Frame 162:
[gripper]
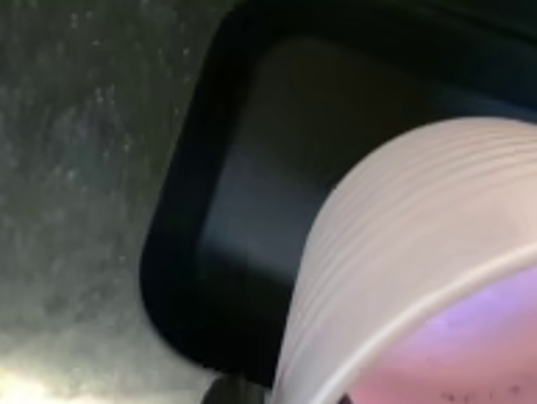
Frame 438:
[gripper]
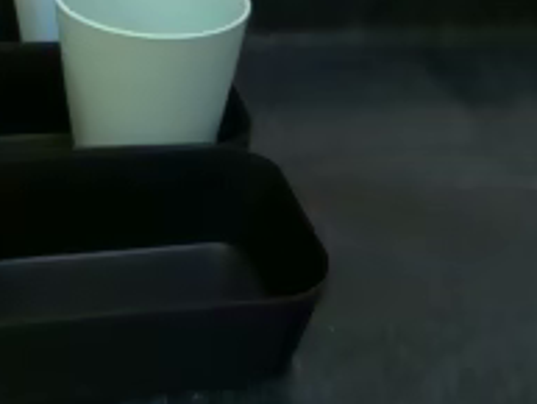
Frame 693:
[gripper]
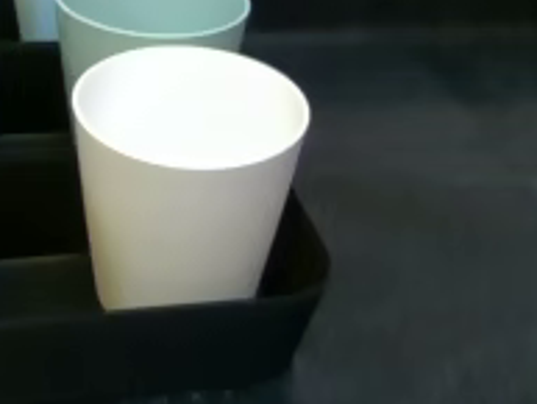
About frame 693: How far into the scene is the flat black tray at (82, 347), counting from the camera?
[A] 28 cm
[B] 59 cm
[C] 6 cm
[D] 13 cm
A
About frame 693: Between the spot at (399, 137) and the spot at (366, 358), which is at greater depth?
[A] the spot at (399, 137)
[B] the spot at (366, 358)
A
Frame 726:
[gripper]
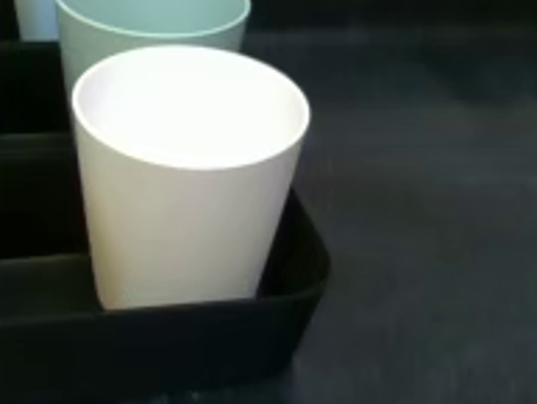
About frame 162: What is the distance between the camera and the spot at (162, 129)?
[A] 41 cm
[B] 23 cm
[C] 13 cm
B
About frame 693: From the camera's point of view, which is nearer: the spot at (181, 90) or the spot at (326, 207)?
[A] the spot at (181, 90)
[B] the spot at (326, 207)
A
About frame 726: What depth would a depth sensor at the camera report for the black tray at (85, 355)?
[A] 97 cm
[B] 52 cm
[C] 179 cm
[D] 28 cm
D
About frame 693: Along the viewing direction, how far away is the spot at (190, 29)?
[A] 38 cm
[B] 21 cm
A
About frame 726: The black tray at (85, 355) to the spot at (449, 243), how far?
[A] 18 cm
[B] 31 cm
A
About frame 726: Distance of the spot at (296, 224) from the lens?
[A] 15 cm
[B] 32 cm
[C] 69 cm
B
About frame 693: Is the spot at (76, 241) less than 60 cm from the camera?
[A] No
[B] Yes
B
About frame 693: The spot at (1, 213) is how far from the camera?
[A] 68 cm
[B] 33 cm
B
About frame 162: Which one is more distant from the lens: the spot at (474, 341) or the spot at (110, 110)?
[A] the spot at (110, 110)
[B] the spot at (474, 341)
A
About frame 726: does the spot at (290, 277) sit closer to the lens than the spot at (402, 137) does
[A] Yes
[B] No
A
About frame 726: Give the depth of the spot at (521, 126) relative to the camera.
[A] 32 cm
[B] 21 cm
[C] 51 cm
C
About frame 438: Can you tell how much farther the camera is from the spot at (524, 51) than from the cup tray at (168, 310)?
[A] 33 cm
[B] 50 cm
A
